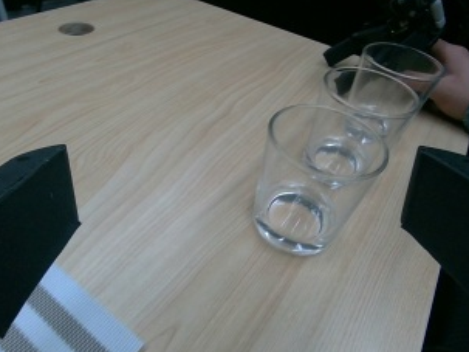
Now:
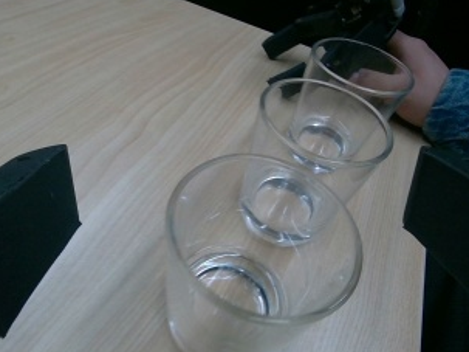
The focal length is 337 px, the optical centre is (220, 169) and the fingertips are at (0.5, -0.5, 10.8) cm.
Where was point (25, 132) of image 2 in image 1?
[148, 107]
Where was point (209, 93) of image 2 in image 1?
[279, 88]
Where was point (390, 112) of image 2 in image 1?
[426, 97]
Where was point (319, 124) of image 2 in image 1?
[367, 112]
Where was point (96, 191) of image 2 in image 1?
[196, 150]
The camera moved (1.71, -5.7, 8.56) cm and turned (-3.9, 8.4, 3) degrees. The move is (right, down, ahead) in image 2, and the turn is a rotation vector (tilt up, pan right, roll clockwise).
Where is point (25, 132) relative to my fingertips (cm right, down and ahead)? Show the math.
Match in image 1: (148, 107)
Lens distortion: small
With the camera's turn undone = (148, 107) rotated by (3.9, -8.4, -3) degrees = (89, 85)
Disparity in x = 89 − 25 = 64 px
Pixels from centre = 89 − 220 = -131 px
Depth = (focal length × move right − pixels from centre × move ahead) / disparity = (337 × 1.71 − (-131) × 8.56) / 64 = (576.27 − (-1121.36)) / 64 = 1697.63 / 64 = 26.5 cm
Right of the camera = (x − centre x) × depth / focal length = (25 − 220) × 26.5 / 337 = -15.3 cm
Down from the camera = (y − centre y) × depth / focal length = (132 − 169) × 26.5 / 337 = -2.9 cm
From the fingertips = (right, down, depth) − fingertips = (-15.3, -2.9, 26.5) − (0.5, -0.5, 10.8) = (-15.8, -2.4, 15.7) cm
Would closing now pinch that exact spot? no
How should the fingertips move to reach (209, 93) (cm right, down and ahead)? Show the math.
Match in image 1: (279, 88)
Lens distortion: small
With the camera's turn undone = (279, 88) rotated by (3.9, -8.4, -3) degrees = (225, 63)
Disparity in y = 63 − 93 = -30 px
Pixels from centre = 63 − 169 = -106 px
Depth = (focal length × move down − pixels from centre × move ahead) / disparity = (337 × (-5.7) − (-106) × 8.56) / (-30) = (-1920.9 − (-907.36)) / (-30) = -1013.54 / (-30) = 33.8 cm
Right of the camera = (x − centre x) × depth / focal length = (209 − 220) × 33.8 / 337 = -1.1 cm
Down from the camera = (y − centre y) × depth / focal length = (93 − 169) × 33.8 / 337 = -7.6 cm
From the fingertips = (right, down, depth) − fingertips = (-1.1, -7.6, 33.8) − (0.5, -0.5, 10.8) = (-1.6, -7.1, 23.0) cm
Would closing now pinch that exact spot? no
